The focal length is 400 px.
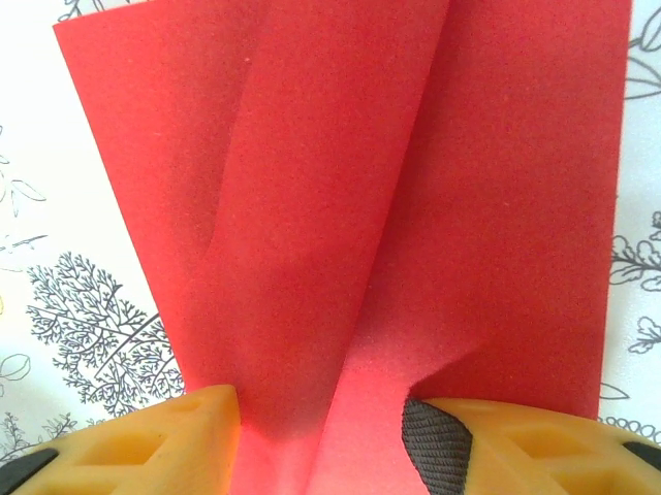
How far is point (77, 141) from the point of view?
7.7 centimetres

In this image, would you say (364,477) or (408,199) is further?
(364,477)

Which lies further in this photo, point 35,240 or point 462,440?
point 35,240

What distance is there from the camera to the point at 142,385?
10.0cm

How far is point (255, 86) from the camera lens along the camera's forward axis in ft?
0.201

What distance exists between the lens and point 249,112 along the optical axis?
0.063 meters

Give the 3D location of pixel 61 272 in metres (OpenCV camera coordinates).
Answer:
(-0.063, 0.006, 0.093)

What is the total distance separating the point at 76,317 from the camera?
3.83 inches

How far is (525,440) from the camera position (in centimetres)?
6.9

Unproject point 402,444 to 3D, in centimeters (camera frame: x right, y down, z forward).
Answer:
(1.4, 4.1, 8.3)

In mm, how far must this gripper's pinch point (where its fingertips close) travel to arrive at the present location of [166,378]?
42

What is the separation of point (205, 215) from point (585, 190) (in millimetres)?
62

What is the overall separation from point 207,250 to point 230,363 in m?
0.025

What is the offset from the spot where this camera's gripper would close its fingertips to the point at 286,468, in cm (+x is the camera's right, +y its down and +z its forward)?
(-1.2, 1.7, 0.1)

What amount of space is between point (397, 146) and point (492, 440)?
49 mm

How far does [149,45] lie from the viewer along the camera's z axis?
0.213ft

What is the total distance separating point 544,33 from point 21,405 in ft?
0.525

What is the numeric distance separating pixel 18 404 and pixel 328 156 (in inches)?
5.07

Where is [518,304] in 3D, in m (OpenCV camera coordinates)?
(0.030, 0.009, 0.064)

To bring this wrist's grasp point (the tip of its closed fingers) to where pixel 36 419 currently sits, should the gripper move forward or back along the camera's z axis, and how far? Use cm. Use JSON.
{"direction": "forward", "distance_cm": 2.9}

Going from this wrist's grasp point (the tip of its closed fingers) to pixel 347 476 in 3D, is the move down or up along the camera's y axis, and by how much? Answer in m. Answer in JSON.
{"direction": "down", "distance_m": 0.017}

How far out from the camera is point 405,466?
85 mm

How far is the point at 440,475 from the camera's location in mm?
72

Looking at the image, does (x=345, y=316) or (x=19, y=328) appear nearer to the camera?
(x=345, y=316)

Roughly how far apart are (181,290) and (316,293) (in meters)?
0.031
